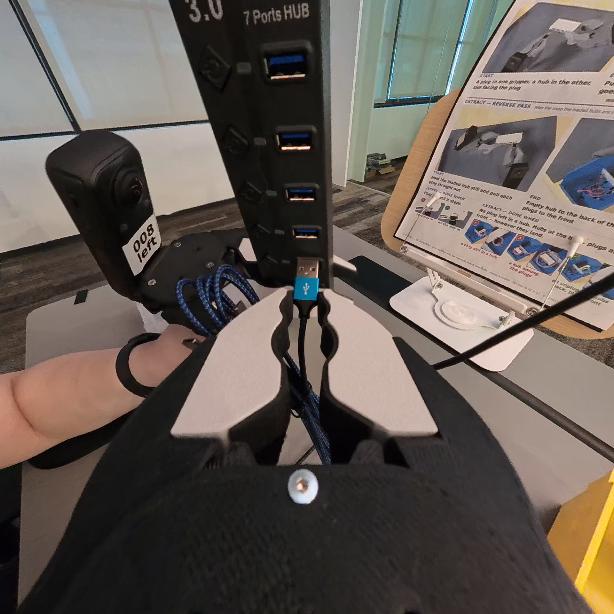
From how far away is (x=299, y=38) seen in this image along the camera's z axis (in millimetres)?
78

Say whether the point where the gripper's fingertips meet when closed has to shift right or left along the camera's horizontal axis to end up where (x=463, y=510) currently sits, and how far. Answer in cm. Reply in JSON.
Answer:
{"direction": "right", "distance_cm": 3.0}

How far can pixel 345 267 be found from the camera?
0.607 feet

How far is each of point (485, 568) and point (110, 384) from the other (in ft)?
1.08

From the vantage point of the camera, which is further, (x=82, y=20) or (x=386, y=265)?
(x=82, y=20)

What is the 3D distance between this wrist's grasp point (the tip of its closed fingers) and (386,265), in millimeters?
544

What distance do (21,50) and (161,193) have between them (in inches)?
42.23

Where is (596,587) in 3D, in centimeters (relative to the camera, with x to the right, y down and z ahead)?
(27.1, 26.3, 24.2)

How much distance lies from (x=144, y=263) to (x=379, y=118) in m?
4.44

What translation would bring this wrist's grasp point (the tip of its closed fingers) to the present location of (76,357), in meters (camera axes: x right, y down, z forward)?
(-0.254, 0.063, 0.140)

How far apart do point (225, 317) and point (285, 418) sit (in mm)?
86

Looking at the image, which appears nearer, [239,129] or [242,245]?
[239,129]

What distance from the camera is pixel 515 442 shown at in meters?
0.34

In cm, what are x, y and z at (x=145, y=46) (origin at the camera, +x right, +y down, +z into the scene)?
(-123.0, -197.9, 196.0)

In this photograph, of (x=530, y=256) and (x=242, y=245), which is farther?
(x=530, y=256)

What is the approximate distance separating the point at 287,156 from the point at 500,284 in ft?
1.19

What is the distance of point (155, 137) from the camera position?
2.22 m

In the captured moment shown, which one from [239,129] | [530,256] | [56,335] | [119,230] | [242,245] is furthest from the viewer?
[56,335]

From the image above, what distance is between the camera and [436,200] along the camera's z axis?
39.9 cm

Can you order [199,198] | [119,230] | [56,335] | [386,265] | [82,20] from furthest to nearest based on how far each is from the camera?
[199,198] > [82,20] > [386,265] > [56,335] > [119,230]

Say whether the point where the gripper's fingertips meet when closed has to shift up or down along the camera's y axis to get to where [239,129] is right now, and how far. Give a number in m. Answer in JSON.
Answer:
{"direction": "up", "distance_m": 0.063}

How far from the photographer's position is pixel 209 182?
267.3 centimetres

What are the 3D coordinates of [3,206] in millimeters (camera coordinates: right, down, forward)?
(-2217, -732, 1881)

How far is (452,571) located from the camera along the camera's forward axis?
4.0 cm

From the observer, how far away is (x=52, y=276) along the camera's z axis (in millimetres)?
1857

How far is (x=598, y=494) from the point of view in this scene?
0.740 ft

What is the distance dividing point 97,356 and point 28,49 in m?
2.68
